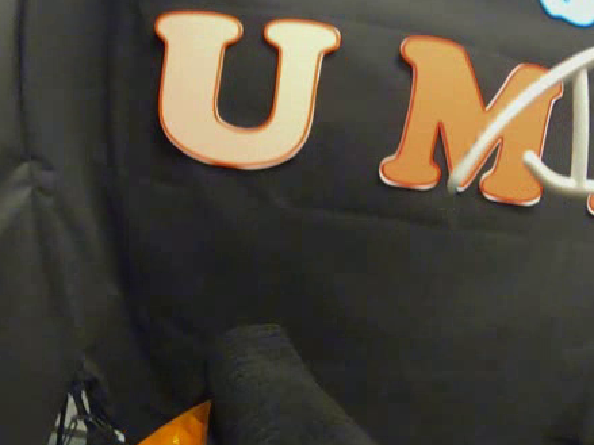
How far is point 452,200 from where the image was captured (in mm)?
864

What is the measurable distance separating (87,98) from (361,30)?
577 millimetres

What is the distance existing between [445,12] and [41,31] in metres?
0.834

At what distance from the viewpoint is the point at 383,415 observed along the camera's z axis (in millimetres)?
1008

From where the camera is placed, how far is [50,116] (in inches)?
29.34

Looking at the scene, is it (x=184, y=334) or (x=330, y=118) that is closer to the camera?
(x=330, y=118)

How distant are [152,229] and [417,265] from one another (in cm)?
57.2

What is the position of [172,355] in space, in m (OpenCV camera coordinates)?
(-0.294, 0.371, 0.980)

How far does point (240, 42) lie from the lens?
0.763m

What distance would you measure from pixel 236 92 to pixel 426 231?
502 mm

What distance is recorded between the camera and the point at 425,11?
76.2 cm

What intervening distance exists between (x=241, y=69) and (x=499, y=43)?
1.830 ft

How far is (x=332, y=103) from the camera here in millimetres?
804

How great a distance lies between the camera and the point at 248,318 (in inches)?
37.10

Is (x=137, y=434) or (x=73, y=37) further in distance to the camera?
(x=137, y=434)

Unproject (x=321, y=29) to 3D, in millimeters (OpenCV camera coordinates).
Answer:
(57, -417, 753)

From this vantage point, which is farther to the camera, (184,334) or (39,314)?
(184,334)

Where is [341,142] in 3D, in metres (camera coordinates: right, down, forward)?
(0.089, -0.175, 0.826)

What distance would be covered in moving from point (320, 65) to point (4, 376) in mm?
968

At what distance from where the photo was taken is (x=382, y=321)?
0.935 meters

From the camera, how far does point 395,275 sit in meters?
0.905

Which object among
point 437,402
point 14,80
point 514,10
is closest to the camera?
point 14,80

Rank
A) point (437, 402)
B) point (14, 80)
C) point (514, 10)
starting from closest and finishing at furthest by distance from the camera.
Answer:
point (14, 80) → point (514, 10) → point (437, 402)
